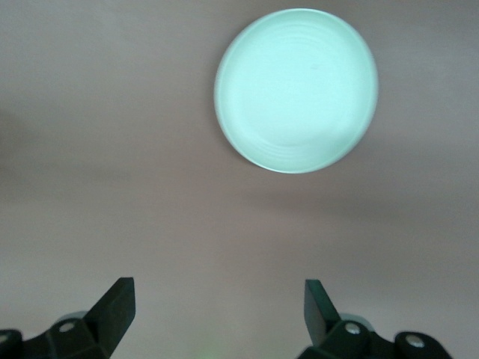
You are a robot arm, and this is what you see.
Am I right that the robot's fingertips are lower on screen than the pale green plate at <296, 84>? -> Yes
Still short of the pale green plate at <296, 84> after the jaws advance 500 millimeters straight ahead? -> No
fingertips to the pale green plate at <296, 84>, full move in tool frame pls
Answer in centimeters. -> right: 9.5, up: 17.0, forward: 28.3
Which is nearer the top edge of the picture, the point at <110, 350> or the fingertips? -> The fingertips
